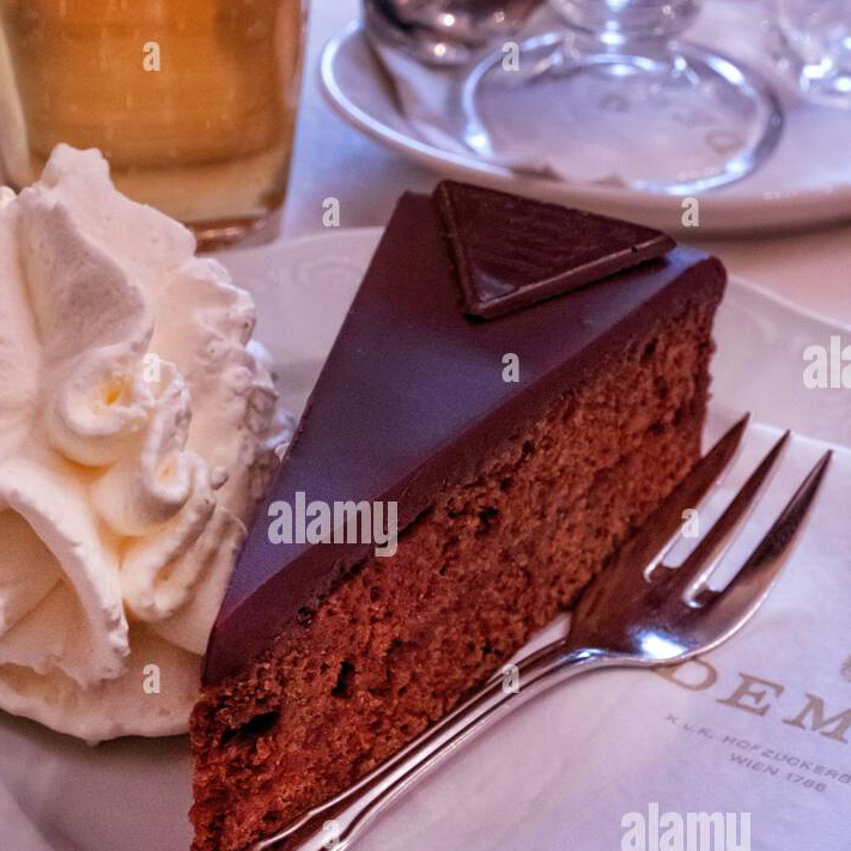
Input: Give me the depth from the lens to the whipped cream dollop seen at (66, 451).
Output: Roughly 14 inches.
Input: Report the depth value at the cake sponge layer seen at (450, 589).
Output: Roughly 14 inches.
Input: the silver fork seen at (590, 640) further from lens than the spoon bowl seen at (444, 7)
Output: No.
